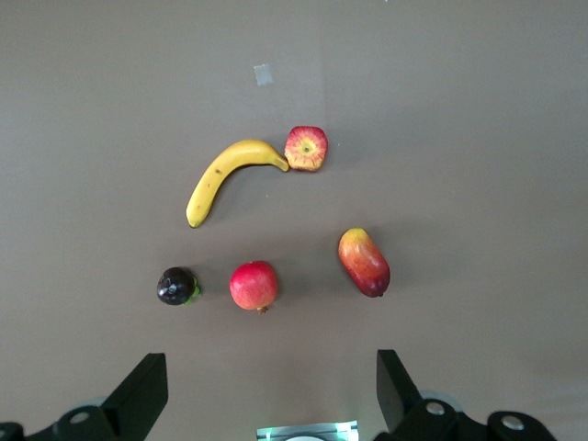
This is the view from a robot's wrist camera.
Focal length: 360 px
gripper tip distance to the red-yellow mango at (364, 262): 41.6 cm
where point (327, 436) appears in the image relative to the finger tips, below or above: below
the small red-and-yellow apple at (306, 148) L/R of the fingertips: right
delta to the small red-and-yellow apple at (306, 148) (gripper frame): right 2.3 cm, up 14.1 cm, forward 36.6 cm
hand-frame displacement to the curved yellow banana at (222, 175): left 10.5 cm, up 10.4 cm, forward 39.6 cm
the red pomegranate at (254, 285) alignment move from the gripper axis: left 5.7 cm, down 6.7 cm
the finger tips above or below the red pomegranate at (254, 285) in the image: below
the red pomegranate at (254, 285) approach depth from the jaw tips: 38.9 cm
